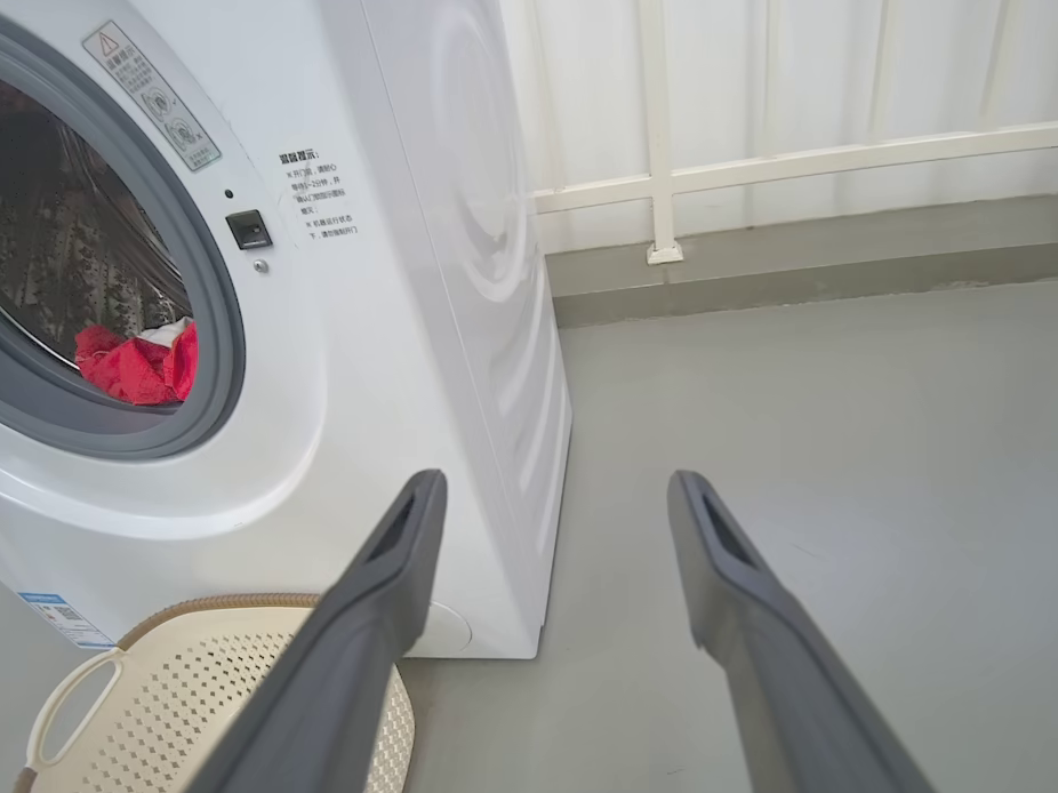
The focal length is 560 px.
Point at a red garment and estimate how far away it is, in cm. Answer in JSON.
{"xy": [141, 371], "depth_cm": 50.5}
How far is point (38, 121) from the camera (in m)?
0.62
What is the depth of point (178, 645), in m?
0.57
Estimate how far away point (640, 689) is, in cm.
55.5
